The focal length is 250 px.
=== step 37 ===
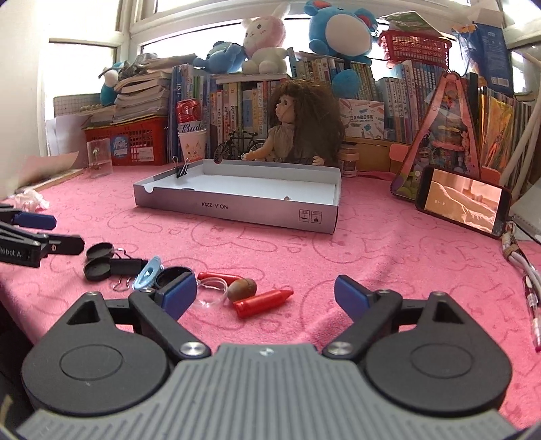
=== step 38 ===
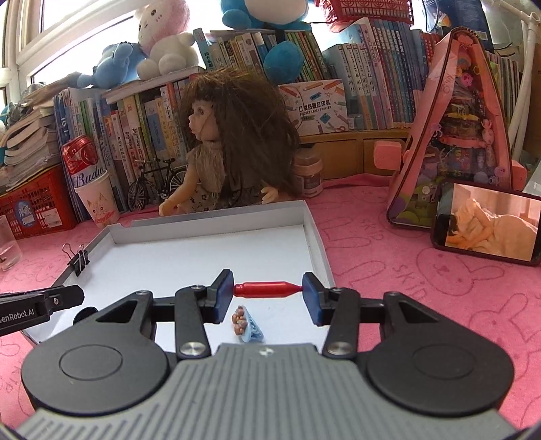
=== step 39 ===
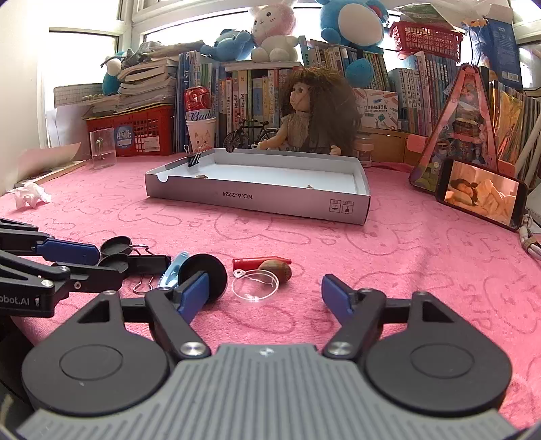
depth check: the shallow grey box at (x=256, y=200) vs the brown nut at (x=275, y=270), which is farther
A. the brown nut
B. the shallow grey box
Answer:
B.
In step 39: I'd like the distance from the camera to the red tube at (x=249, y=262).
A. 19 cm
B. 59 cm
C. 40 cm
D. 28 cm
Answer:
A.
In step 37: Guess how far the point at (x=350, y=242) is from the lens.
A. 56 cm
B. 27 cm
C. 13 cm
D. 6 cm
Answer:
B.
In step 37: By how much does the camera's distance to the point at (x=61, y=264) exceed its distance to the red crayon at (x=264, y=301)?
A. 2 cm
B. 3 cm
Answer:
B.
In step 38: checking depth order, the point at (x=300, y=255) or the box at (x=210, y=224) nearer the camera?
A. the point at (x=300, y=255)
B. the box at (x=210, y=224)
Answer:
A.
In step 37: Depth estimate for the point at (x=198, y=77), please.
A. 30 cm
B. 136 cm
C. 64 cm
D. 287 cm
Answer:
C.
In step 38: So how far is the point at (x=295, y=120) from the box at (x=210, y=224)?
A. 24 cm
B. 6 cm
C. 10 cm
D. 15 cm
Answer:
A.
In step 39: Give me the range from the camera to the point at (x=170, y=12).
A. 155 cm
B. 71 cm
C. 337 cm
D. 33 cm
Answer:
B.
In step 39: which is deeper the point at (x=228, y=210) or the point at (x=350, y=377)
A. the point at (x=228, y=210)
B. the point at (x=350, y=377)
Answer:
A.
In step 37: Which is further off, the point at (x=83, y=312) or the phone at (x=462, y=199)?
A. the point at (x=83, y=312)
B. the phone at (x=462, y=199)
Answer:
B.
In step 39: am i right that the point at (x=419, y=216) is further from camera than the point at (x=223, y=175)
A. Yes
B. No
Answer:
B.
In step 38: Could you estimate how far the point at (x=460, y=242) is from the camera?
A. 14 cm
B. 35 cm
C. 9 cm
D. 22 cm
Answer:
D.
